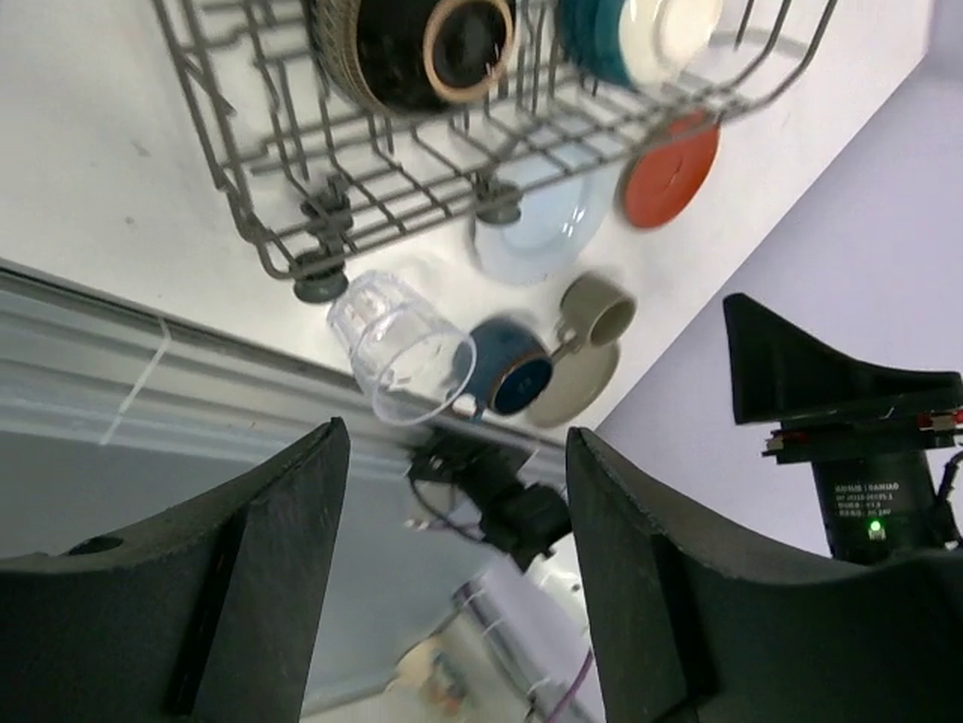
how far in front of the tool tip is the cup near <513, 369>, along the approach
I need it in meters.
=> Estimated 0.247 m.
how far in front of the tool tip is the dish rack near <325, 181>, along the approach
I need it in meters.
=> Estimated 0.239 m.
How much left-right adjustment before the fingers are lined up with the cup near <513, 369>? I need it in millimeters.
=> Best guess: 33 mm to the right.
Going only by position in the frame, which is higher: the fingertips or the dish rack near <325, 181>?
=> In the frame, the dish rack near <325, 181> appears higher than the fingertips.
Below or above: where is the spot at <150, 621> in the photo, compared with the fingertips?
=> In the photo, the spot at <150, 621> is below the fingertips.
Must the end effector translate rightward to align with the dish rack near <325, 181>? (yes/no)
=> No.
